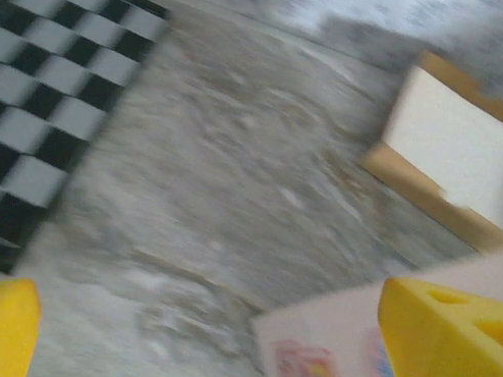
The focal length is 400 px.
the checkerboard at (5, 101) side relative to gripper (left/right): Left.
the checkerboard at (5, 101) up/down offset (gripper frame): 56 mm down.
